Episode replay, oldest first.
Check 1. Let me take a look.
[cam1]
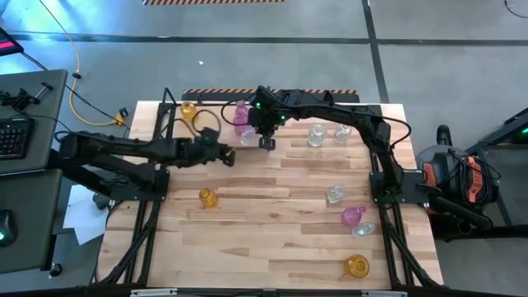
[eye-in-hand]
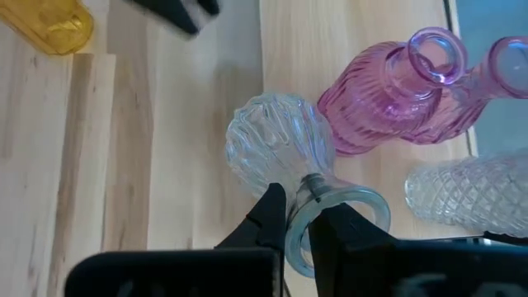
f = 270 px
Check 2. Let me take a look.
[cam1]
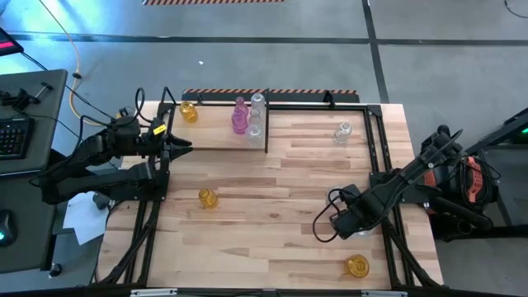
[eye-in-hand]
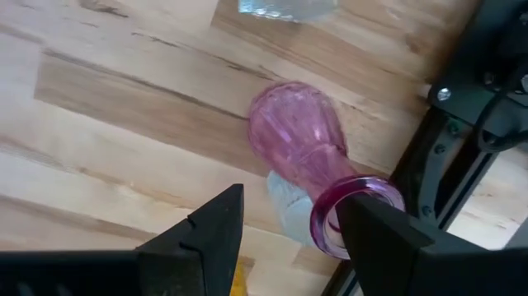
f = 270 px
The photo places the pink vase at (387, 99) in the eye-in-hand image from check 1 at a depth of 154mm.
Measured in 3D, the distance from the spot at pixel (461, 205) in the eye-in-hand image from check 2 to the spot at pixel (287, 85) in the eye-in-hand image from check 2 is 209mm.
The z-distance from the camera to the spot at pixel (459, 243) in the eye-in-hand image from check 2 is 60mm.
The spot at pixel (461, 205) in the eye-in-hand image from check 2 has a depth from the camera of 259mm.
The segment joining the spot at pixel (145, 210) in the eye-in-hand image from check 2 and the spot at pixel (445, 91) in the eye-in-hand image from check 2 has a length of 273mm.
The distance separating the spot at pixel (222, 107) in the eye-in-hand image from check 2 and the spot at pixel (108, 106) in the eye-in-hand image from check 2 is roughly 87mm.
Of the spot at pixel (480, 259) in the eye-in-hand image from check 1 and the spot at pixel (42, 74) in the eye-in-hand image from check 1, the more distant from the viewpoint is the spot at pixel (42, 74) in the eye-in-hand image from check 1.
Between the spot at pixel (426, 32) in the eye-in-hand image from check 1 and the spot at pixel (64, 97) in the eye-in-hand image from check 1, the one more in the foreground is the spot at pixel (426, 32) in the eye-in-hand image from check 1.
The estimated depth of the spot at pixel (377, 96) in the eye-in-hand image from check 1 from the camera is 156mm.
